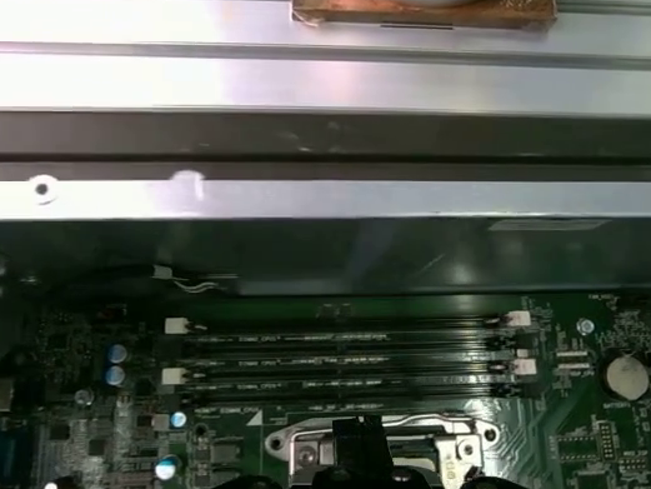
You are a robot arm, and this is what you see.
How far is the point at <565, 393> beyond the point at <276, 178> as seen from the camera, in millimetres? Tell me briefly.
Around 143 millimetres deeper.

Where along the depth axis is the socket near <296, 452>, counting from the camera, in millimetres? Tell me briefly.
Depth: 208 millimetres.

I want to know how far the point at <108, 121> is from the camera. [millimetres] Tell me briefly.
82 millimetres or so.

